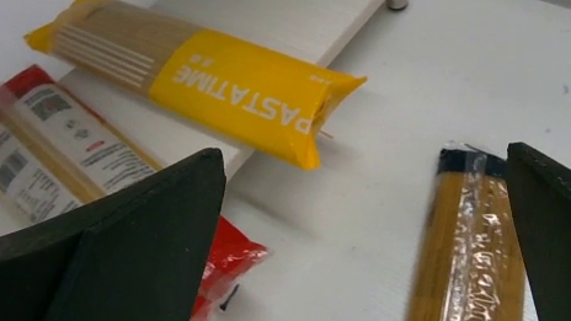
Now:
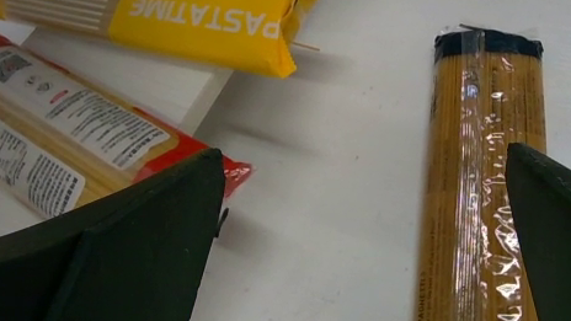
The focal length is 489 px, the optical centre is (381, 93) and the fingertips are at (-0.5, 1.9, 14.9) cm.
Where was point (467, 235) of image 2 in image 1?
out of view
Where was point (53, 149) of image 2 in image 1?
[85, 198]
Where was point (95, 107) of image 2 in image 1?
[128, 163]
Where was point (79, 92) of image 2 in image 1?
[114, 145]
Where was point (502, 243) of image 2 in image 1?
out of view
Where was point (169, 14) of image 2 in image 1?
[210, 88]
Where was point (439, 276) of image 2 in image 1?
out of view
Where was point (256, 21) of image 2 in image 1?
[291, 114]
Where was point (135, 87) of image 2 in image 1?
[165, 148]
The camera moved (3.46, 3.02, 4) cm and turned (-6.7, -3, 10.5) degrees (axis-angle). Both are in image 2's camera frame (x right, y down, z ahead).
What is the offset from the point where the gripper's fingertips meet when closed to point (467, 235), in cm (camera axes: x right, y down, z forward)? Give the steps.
Same point in image 1: out of view, so can't triangulate
Depth ≈ 28.6 cm
Right of the camera = (x - centre x) * depth / focal length = (467 - 381) * 28.6 / 489 = 5.0 cm
Down from the camera = (y - centre y) * depth / focal length = (235 - 93) * 28.6 / 489 = 8.3 cm
Offset = (right, down, depth) - fingertips = (5.0, 8.3, 28.6) - (-0.5, 1.9, 14.9) = (5.5, 6.4, 13.7) cm
Is that point where the fingertips would close? no
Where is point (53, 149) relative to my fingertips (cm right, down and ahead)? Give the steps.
Same point in image 1: (85, 198)
Lens distortion: small
With the camera's turn undone = (85, 198) rotated by (6.7, 3, -10.5) degrees = (143, 184)
Shift in x = 143 - 53 = 90 px
Pixels from centre = 143 - 381 = -238 px
Depth = (focal length * move right - pixels from centre * move ahead) / shift = (489 * 3.46 - (-238) * 4) / 90 = (1691.94 - (-952)) / 90 = 2643.94 / 90 = 29.4 cm
Right of the camera ≈ -20.1 cm
Down from the camera ≈ 3.4 cm
Offset = (right, down, depth) - fingertips = (-20.1, 3.4, 29.4) - (-0.5, 1.9, 14.9) = (-19.6, 1.5, 14.5) cm
Is that point where the fingertips would close? no
